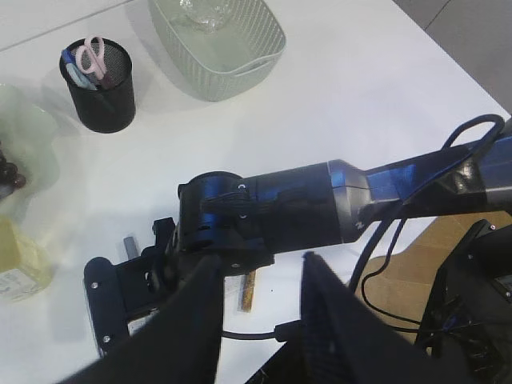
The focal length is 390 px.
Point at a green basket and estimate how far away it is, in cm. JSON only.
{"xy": [217, 41], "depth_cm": 67.6}
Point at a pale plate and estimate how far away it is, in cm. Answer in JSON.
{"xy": [28, 144], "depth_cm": 53.1}
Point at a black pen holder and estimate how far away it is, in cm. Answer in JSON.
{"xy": [98, 91], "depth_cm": 47.7}
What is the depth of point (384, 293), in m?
1.41
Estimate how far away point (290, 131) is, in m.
0.64
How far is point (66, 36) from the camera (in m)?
0.62
